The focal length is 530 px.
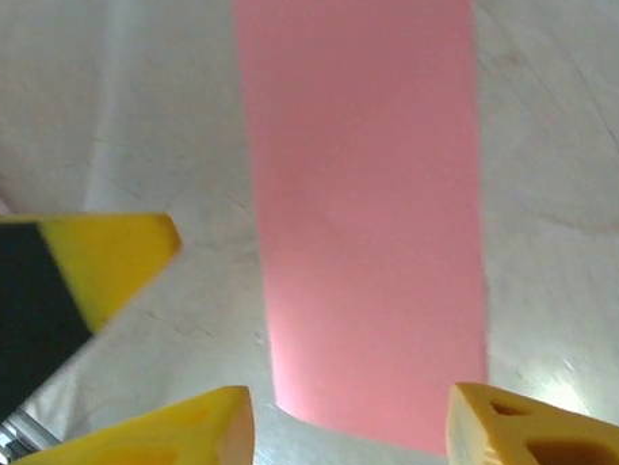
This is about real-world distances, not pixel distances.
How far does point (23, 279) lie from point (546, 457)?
5.16 inches

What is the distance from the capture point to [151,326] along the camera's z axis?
0.31m

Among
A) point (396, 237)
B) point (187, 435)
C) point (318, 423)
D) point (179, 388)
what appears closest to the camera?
point (187, 435)

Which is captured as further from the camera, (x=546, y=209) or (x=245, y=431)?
(x=546, y=209)

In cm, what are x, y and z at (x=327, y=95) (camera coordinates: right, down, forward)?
(0.6, -4.9, 19.0)

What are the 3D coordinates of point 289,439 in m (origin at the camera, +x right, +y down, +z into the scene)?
(-0.009, 0.094, 0.246)

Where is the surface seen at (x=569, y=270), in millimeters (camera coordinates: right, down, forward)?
(73, 11, 146)

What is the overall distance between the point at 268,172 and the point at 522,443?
6.51 inches

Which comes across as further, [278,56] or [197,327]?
[197,327]

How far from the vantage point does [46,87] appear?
332mm

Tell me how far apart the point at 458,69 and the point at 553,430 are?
0.11 metres

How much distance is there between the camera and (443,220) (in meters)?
0.17

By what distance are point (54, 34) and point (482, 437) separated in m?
0.33

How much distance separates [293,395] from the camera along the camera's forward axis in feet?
0.78

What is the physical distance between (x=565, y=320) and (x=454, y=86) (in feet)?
0.25

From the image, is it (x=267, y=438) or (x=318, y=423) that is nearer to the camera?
(x=318, y=423)

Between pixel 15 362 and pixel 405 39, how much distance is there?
0.14m

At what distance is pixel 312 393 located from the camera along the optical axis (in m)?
0.23

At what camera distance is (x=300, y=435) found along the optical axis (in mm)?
240

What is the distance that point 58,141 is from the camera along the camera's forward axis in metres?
0.34

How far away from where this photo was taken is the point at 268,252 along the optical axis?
22.9 centimetres

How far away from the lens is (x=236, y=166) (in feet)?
0.76

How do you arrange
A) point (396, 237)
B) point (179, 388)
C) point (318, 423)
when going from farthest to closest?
point (179, 388) > point (318, 423) > point (396, 237)
